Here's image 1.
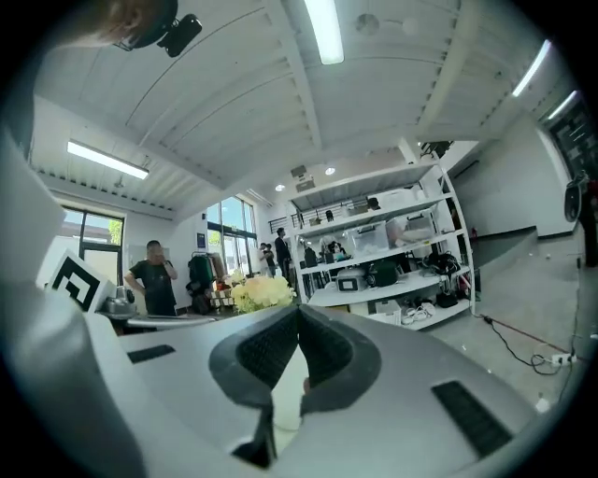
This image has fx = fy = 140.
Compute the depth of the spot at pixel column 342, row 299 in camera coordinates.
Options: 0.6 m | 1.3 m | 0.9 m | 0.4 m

1.3 m

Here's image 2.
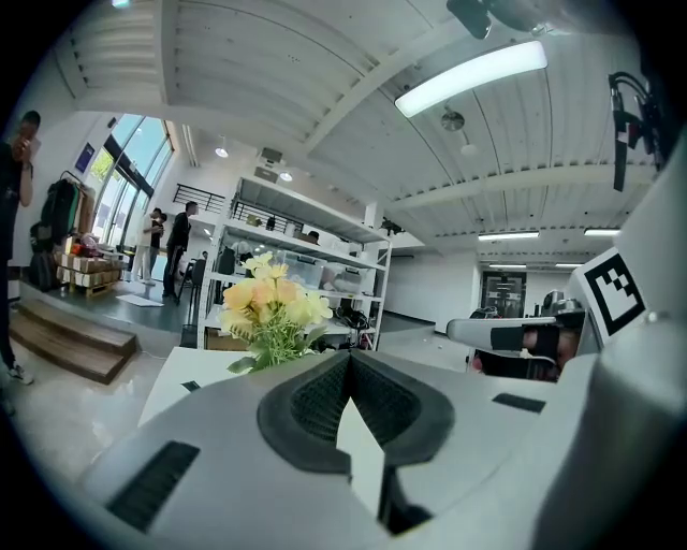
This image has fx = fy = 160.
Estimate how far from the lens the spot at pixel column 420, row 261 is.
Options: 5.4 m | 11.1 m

5.4 m

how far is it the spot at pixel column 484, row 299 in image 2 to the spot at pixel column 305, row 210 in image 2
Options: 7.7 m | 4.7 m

7.7 m

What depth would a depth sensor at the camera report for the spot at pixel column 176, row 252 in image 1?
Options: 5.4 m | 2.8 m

2.8 m

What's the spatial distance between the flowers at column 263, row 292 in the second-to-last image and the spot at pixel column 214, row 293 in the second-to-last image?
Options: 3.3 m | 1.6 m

3.3 m

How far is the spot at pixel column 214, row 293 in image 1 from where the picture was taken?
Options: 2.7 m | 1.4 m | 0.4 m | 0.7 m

2.7 m

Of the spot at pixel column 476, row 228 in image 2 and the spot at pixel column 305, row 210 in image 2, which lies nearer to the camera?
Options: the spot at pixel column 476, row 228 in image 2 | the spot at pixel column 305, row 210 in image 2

the spot at pixel column 305, row 210 in image 2

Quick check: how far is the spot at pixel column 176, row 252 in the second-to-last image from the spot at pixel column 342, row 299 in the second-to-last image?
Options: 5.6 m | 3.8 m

3.8 m

